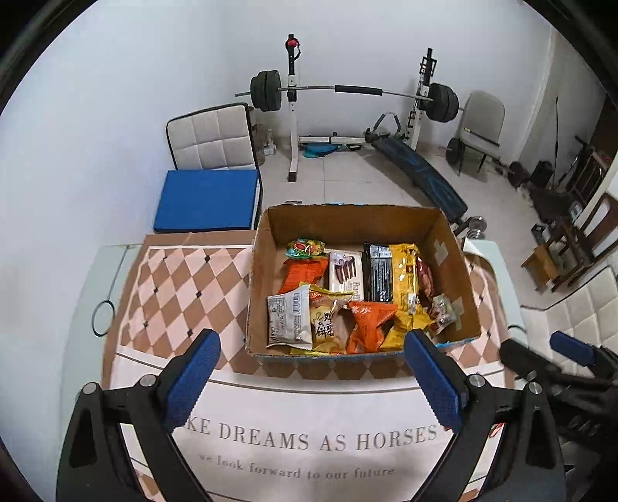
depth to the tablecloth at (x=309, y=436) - 29.4 cm
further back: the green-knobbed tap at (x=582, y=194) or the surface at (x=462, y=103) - not in frame
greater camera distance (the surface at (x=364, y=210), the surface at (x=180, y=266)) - the surface at (x=180, y=266)
